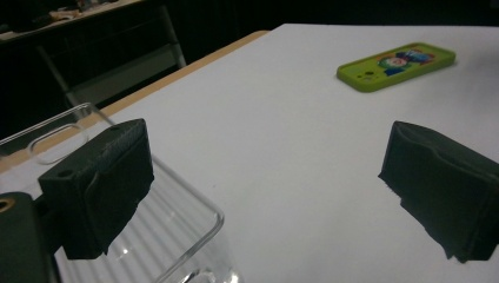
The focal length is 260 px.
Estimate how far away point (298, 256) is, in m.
0.187
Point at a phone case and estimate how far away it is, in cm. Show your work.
Pixel: (406, 61)
Opposite edges: (345, 82), (447, 49)
Size in pixels = √((447 − 345)² + (82 − 49)²) = 107 px
Real size ≈ 16.3 cm
Depth = focal length × real size / size in pixels = 260 × 16.3 / 107 = 39.6 cm
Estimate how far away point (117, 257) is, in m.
0.208
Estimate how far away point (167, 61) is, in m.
1.882
